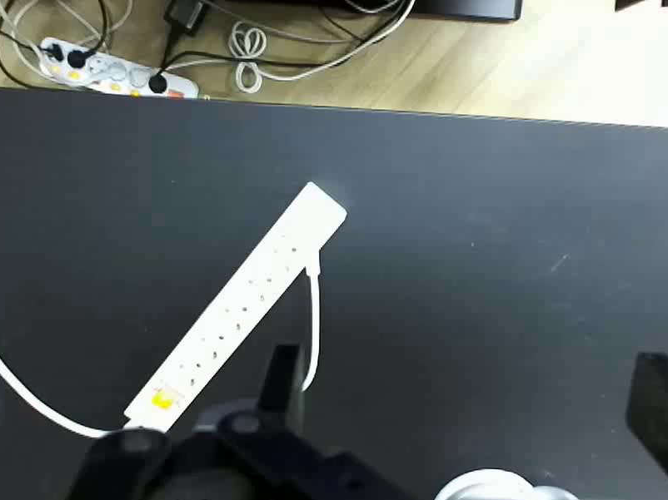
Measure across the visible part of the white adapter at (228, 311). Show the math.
Actual span ≈ 5.1 cm
Endpoints: (213, 299), (251, 330)
Span in the image = √((251 - 213)² + (330 - 299)²) = 49 px
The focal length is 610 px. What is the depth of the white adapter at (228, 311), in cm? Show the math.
Distance = focal length × actual span / span in the image = 610 × 5.1 / 49 = 63.5 cm
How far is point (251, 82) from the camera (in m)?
1.496
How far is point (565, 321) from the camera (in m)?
0.653
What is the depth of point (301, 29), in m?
1.459
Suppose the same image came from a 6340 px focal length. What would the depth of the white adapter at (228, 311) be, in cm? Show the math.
Distance = focal length × actual span / span in the image = 6340 × 5.1 / 49 = 659.9 cm
